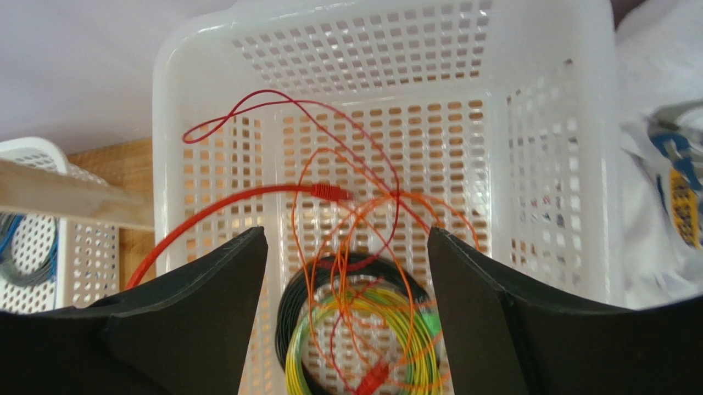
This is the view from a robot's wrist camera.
In this image, how far are the gripper's fingertips from the red plug at (374, 379)?
(A) 35.1cm
(B) 9.3cm
(C) 18.1cm
=> C
